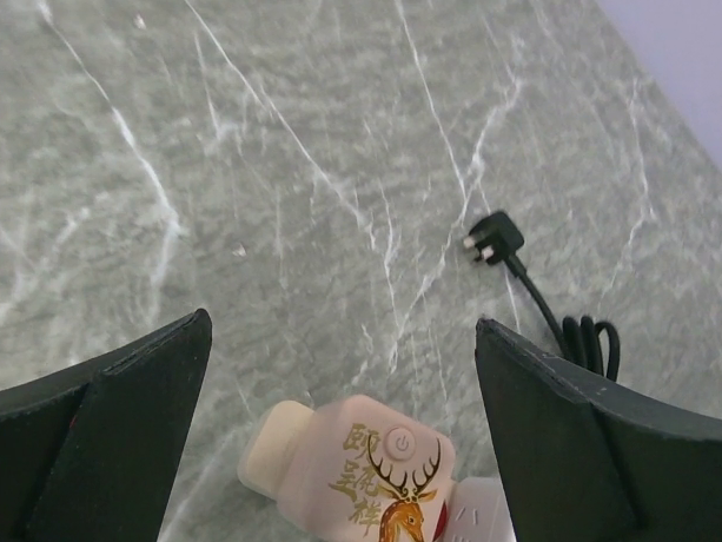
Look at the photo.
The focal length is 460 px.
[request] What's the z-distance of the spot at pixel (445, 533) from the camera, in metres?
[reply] ~0.237 m
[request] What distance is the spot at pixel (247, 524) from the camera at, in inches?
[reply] ~9.4 in
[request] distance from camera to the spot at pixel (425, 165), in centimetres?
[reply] ~38.9 cm
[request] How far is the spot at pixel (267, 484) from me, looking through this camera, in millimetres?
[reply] ~227 mm
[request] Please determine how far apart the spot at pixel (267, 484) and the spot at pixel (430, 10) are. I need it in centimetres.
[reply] ~47.2 cm
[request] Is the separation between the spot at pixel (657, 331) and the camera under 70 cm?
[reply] yep
